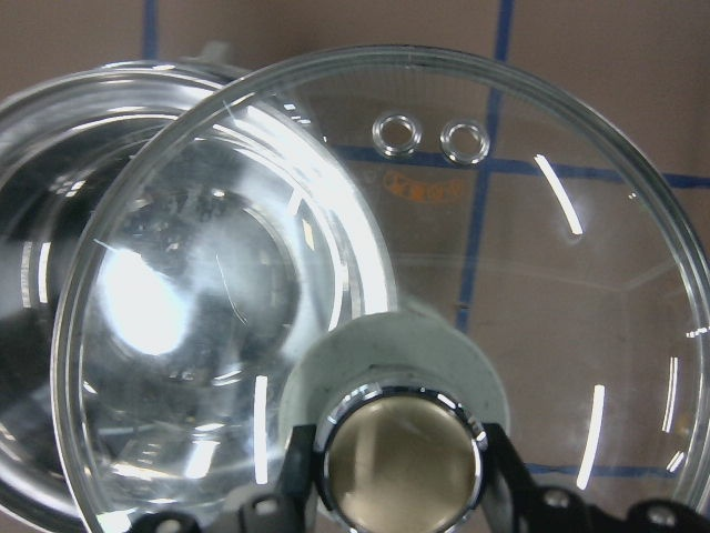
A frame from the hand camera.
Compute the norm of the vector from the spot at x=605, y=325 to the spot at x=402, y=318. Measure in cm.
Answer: Around 29.5 cm, point to point.
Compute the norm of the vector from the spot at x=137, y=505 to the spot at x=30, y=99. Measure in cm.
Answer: Around 18.0 cm, point to point.
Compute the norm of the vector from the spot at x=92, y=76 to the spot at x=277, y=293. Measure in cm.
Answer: Around 13.8 cm, point to point.
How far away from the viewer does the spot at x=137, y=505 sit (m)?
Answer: I'd say 0.201 m.
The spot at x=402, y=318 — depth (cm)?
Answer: It's 16.2 cm away.
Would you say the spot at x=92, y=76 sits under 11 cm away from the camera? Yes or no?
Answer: No
